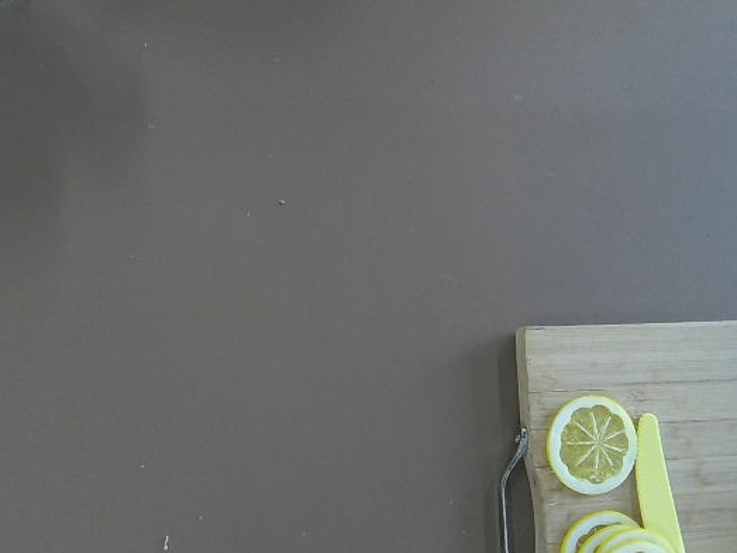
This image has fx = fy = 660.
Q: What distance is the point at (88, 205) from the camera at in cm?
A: 39 cm
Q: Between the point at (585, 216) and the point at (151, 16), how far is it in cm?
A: 30 cm
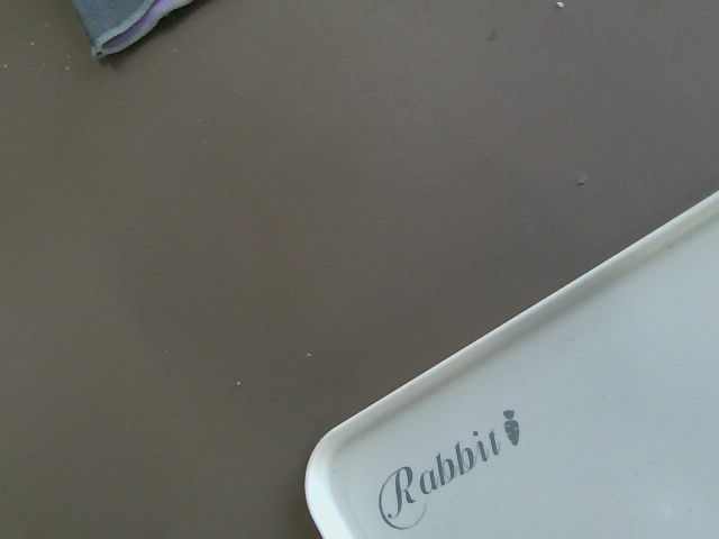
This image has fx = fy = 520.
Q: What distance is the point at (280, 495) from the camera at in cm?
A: 29 cm
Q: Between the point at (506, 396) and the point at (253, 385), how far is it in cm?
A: 14 cm
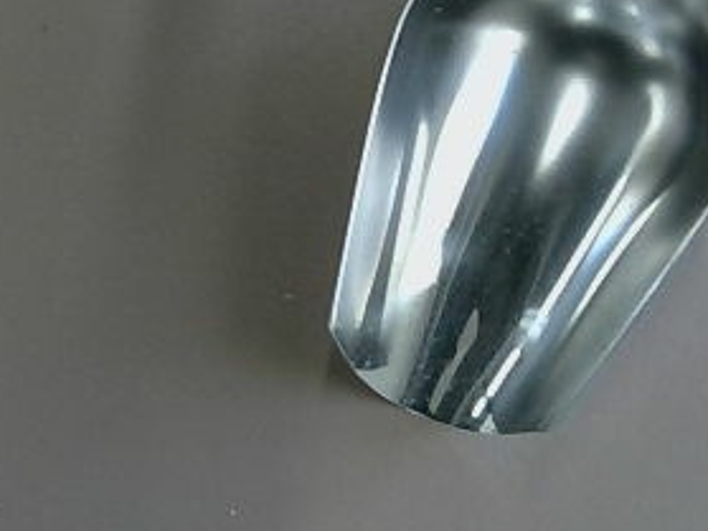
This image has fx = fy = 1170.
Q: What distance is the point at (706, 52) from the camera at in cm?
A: 31 cm
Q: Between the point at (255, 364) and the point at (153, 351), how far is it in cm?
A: 3 cm
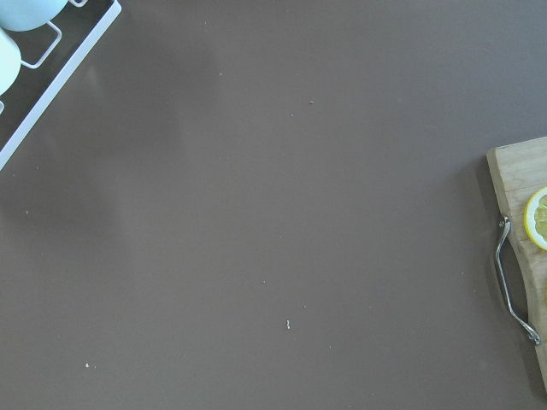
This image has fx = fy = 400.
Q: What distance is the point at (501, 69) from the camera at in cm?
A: 37 cm
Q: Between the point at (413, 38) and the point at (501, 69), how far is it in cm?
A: 9 cm
